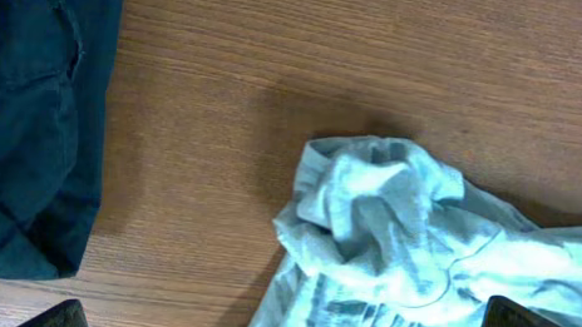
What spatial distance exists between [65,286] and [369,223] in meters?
0.213

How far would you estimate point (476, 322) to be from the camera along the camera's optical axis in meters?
0.271

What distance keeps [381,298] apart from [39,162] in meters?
0.204

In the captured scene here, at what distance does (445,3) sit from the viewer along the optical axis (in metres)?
0.281

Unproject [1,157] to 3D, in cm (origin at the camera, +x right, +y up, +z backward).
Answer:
(-15.1, 0.3, -21.0)

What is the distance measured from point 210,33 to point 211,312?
19.4cm

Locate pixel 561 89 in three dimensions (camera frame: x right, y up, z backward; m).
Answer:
(0.194, 0.053, -0.293)

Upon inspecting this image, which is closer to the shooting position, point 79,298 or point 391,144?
point 391,144

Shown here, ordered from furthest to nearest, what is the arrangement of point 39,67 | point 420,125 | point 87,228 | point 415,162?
point 420,125 > point 87,228 > point 415,162 > point 39,67

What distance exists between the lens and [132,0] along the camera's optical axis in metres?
0.266

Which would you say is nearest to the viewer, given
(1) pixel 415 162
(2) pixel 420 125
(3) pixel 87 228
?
(1) pixel 415 162

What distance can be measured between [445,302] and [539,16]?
0.684 ft

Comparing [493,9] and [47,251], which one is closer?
[47,251]

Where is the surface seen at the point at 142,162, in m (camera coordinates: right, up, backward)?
(-0.101, 0.001, -0.275)

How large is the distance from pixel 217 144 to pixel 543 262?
0.739ft

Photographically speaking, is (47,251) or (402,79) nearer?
(47,251)

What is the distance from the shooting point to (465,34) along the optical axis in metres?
0.284

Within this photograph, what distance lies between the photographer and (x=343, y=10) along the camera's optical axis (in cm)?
27.7

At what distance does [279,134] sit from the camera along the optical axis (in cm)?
28.1

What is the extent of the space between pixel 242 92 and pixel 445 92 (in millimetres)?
141

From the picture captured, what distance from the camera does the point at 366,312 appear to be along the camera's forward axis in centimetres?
25.1

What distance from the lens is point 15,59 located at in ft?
0.640

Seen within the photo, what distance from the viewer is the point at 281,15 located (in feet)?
0.899
